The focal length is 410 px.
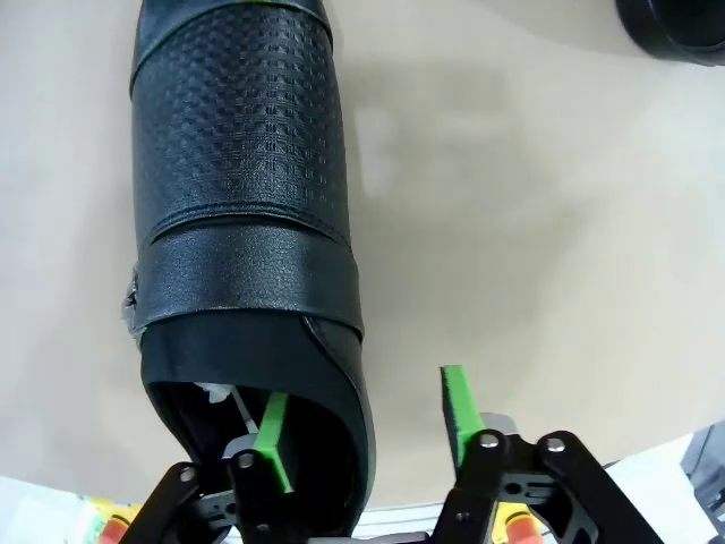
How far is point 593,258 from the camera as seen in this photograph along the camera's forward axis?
0.639 feet

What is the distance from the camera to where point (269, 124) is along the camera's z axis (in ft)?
0.38

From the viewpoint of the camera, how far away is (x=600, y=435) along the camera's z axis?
0.805 feet

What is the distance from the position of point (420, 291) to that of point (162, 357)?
128mm

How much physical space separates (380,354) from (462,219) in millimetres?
80

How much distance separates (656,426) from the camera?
248mm

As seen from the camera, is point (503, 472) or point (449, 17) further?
point (449, 17)

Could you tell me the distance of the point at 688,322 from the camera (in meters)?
0.21

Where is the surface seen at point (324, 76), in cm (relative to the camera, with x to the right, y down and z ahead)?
(-1.4, -6.9, 13.0)

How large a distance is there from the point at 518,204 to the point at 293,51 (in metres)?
0.12

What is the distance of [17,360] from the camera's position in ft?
0.68

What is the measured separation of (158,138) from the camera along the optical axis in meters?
0.12

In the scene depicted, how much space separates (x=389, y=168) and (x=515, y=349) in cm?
11.9

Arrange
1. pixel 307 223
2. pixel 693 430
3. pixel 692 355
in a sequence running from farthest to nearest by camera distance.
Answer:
pixel 693 430 → pixel 692 355 → pixel 307 223

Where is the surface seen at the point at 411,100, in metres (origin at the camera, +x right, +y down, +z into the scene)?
(0.020, -0.076, 0.165)

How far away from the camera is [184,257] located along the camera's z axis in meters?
0.11

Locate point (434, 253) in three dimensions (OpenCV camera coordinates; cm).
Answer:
(3.3, -1.2, 19.1)

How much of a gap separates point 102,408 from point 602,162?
0.33 meters

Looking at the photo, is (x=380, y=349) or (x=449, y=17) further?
(x=380, y=349)

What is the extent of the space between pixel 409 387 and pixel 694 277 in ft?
0.64

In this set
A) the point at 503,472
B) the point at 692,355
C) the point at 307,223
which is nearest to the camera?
the point at 503,472

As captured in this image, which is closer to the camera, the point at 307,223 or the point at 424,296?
the point at 307,223

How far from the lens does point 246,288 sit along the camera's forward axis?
0.338ft
